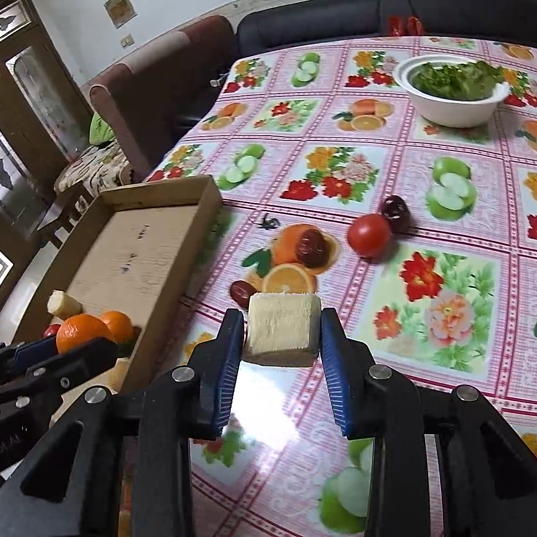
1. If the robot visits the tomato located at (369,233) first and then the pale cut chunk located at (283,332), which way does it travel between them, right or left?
Left.
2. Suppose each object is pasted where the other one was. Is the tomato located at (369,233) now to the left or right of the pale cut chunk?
Left.
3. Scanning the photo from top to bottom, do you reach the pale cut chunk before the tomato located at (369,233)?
No.
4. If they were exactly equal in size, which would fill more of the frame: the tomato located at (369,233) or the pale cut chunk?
The pale cut chunk.
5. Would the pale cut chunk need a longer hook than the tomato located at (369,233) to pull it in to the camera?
No.
